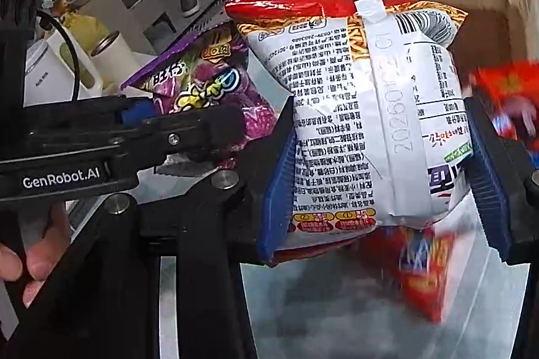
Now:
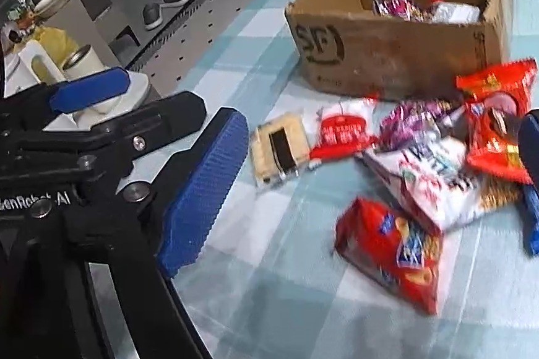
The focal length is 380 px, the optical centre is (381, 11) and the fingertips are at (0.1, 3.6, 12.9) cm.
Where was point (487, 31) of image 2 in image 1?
[512, 16]
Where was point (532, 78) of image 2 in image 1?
out of view
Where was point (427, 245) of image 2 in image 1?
[434, 248]
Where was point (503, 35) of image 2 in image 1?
[530, 22]
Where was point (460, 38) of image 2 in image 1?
[482, 23]
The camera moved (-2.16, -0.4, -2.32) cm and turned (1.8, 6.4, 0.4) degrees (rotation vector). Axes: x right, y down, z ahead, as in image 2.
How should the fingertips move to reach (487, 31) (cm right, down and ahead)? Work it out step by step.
In image 1: (512, 16)
Lens distortion: too large to triangulate
Depth ≈ 31.1 cm
Right of the camera ≈ 9.0 cm
Down from the camera ≈ 1.7 cm
Offset = (right, down, depth) - fingertips = (9.0, 1.7, 31.1) - (0.1, 3.6, 12.9) = (8.9, -1.9, 18.2) cm
Is that point where the fingertips would close? no
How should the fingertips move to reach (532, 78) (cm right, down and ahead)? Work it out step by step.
In image 1: out of view, so can't triangulate
Depth ≈ 31.2 cm
Right of the camera ≈ 13.3 cm
Down from the camera ≈ 5.9 cm
Offset = (right, down, depth) - fingertips = (13.3, 5.9, 31.2) - (0.1, 3.6, 12.9) = (13.2, 2.3, 18.3) cm
Is that point where the fingertips would close? no
